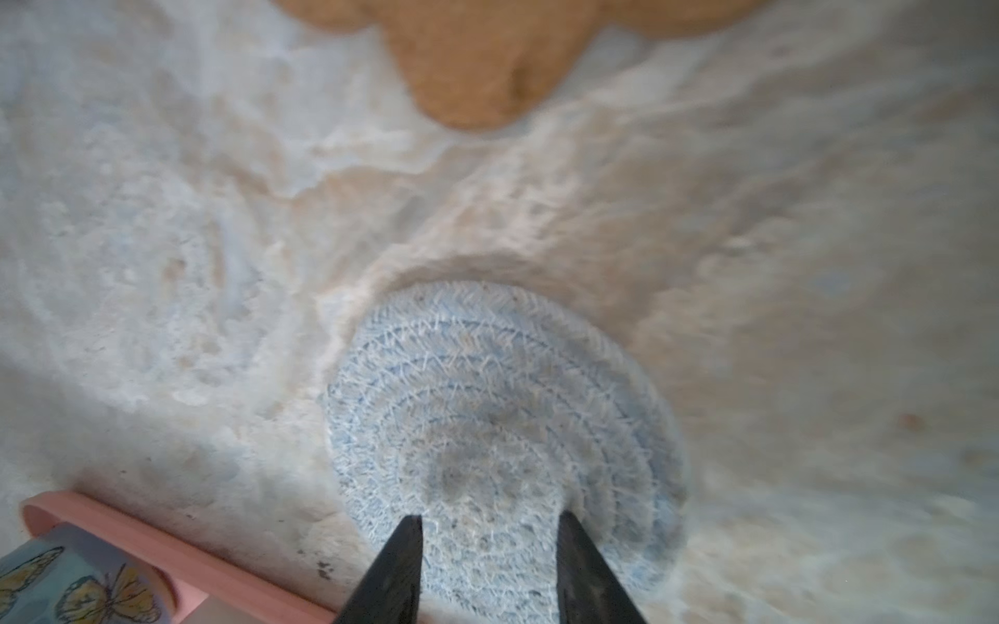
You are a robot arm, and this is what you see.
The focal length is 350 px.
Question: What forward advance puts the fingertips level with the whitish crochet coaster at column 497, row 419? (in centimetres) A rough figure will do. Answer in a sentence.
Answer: Along where the gripper points, the separation between its tips and the whitish crochet coaster at column 497, row 419 is 1 centimetre.

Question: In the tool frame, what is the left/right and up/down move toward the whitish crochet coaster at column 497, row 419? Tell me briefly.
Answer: Go 0.005 m to the right and 0.028 m up.

